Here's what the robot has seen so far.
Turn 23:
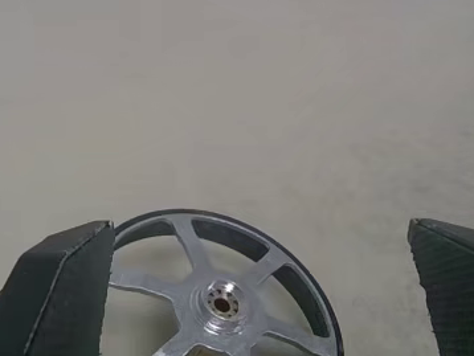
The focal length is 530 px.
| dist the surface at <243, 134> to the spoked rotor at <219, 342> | 14 cm |
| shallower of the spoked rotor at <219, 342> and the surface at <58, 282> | the surface at <58, 282> |
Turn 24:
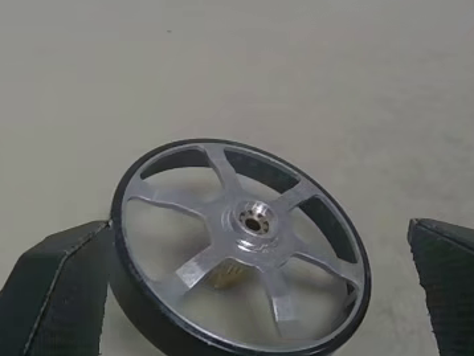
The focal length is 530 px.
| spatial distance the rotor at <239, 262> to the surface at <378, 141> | 12 cm |
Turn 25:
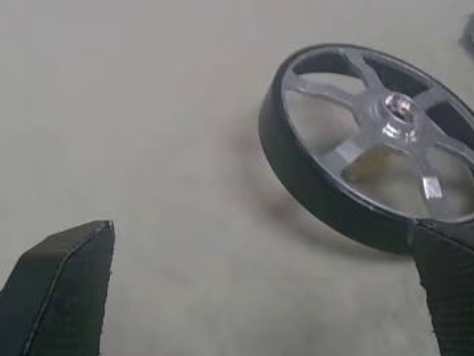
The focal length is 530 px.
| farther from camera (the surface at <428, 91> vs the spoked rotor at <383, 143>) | the surface at <428, 91> |
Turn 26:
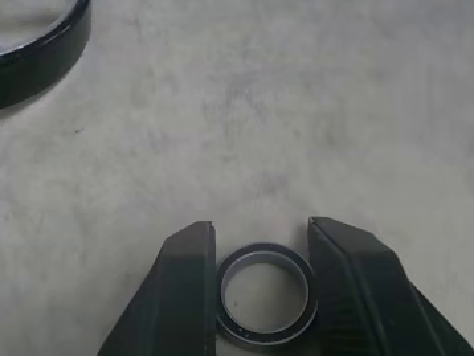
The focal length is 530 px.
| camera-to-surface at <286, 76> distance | 14 cm |
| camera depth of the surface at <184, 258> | 8 cm |
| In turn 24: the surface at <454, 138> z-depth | 23 cm |
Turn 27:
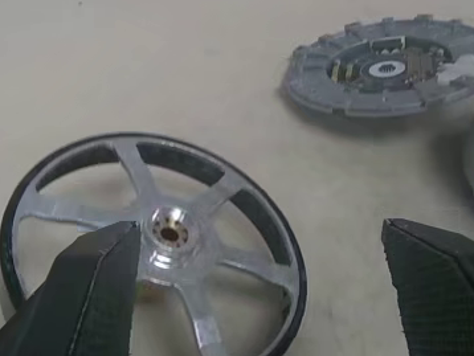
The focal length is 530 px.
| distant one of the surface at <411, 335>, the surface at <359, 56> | the surface at <359, 56> |
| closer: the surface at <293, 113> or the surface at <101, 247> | the surface at <101, 247> |
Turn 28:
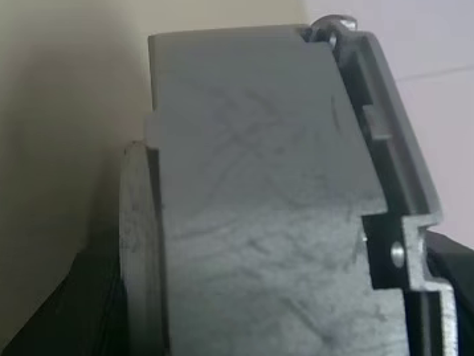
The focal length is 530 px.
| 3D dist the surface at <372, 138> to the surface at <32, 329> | 5 cm |
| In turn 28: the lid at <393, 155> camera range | 7 cm |
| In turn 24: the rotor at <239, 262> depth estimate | 12 cm |
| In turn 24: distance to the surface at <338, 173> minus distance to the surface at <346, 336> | 8 cm |
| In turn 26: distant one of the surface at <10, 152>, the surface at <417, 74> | the surface at <417, 74> |
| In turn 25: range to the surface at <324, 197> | 12 cm |
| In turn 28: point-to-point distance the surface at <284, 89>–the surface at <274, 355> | 4 cm |
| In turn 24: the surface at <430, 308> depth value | 10 cm |
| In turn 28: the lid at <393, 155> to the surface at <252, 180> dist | 2 cm |
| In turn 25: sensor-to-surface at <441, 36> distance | 23 cm |
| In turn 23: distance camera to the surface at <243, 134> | 24 cm |
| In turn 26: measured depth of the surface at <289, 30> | 15 cm |
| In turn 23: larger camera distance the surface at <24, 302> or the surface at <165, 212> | the surface at <165, 212> |
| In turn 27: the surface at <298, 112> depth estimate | 19 cm |
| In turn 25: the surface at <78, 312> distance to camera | 8 cm |
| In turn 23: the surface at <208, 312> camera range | 12 cm |
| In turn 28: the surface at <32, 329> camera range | 6 cm |
